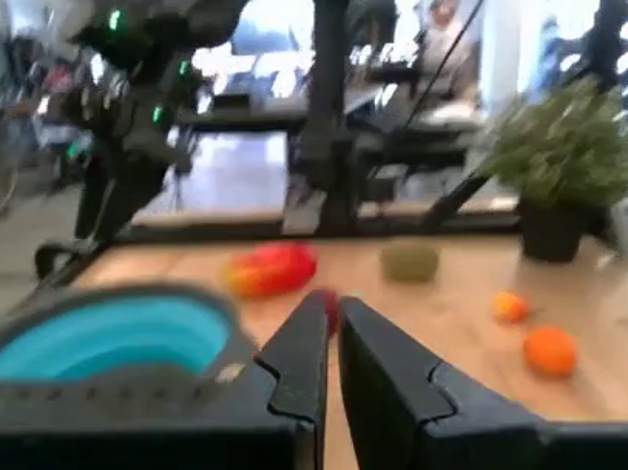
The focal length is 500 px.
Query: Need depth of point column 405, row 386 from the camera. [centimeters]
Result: 6.8 cm.
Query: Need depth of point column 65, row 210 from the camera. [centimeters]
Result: 406.9 cm.
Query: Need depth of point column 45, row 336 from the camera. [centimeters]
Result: 41.0 cm.
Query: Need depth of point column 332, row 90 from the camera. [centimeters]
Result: 69.1 cm.
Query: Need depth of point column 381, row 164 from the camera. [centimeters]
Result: 114.2 cm.
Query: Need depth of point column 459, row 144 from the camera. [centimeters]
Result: 108.9 cm.
